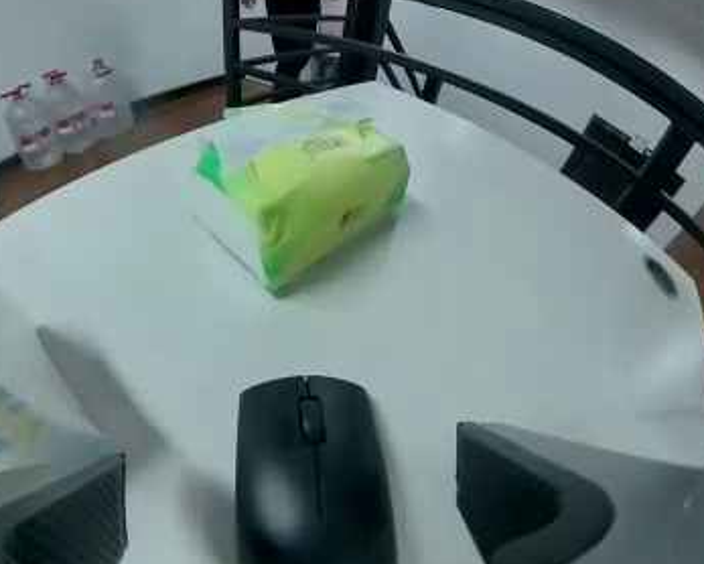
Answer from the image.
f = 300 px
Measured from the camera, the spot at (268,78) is 1041 millimetres away.
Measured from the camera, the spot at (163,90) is 1844 millimetres away.
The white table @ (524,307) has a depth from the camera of 222 millimetres.
